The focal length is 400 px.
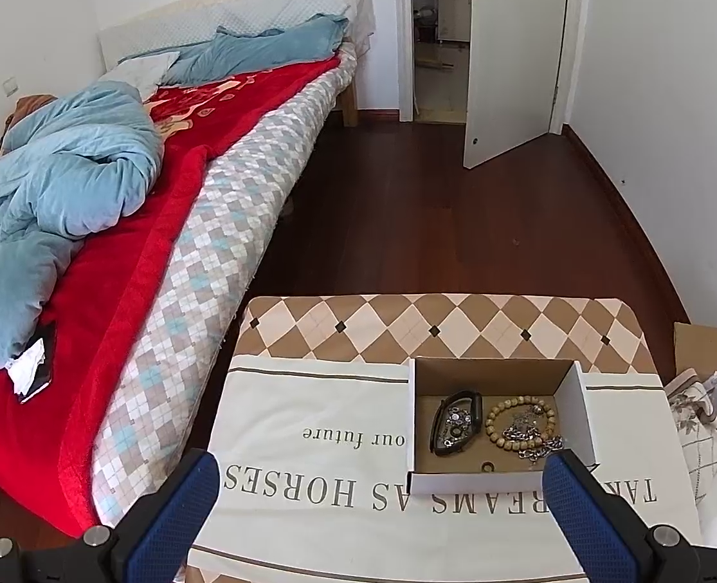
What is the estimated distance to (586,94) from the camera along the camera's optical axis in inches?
64.34

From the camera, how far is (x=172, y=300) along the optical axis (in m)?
0.559

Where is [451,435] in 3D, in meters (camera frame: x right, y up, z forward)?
(0.101, -0.155, 0.400)

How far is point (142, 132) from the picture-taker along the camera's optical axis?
69.3cm

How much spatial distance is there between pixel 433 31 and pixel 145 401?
190.97 inches

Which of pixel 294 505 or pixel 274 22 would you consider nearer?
pixel 294 505

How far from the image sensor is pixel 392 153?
1.849 m

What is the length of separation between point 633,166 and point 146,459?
179.2 cm

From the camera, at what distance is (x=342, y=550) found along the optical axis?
1.058 feet

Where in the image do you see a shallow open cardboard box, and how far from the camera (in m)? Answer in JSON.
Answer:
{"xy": [580, 414], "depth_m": 0.340}

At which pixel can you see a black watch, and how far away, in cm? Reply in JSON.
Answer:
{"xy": [456, 422], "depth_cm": 40.8}

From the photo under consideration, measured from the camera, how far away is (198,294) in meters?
0.581

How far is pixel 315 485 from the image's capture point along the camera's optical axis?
1.225ft

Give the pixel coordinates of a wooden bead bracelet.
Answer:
[524,427]

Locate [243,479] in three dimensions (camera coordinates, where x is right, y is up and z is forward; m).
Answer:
(-0.128, -0.201, 0.381)

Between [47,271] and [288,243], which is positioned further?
[288,243]

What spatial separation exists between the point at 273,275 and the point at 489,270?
707mm

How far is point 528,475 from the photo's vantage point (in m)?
0.301

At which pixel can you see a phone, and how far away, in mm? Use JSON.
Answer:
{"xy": [41, 375], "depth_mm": 423}

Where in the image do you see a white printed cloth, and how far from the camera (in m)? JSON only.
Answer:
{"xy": [312, 408], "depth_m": 0.440}

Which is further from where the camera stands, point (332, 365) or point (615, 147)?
point (615, 147)

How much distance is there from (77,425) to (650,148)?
177.3 centimetres
